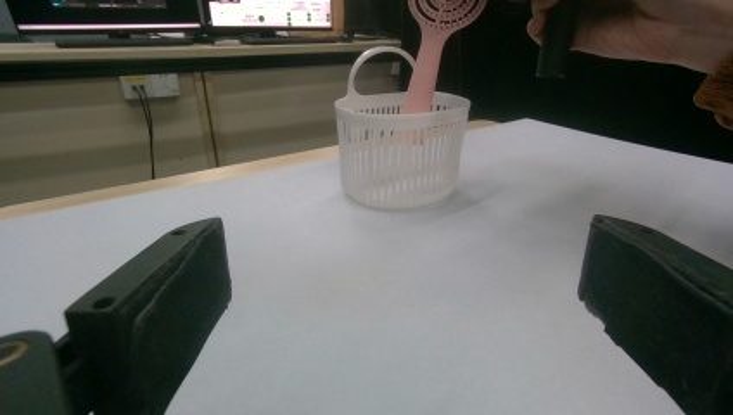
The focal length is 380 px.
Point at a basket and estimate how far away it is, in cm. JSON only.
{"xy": [398, 147], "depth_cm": 32.7}
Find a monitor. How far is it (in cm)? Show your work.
Position in the image: (232, 21)
Edges: (204, 17), (331, 17)
Size in pixels = 331 - 204 = 127 px
True size ≈ 58.6 cm
Depth = focal length · true size / size in pixels = 380 · 58.6 / 127 = 175.3 cm
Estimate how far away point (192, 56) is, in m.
1.253
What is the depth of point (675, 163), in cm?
48.9
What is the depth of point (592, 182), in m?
0.433
